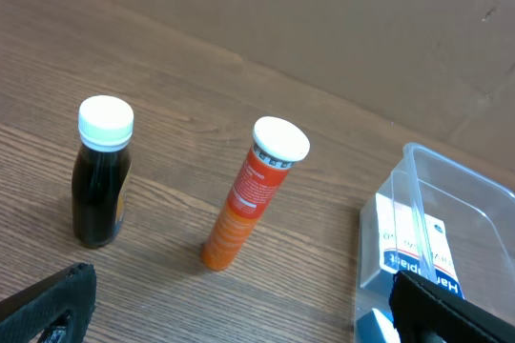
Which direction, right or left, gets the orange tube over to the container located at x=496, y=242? right
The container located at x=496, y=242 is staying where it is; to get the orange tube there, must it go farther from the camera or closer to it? farther
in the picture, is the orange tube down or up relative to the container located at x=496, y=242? up
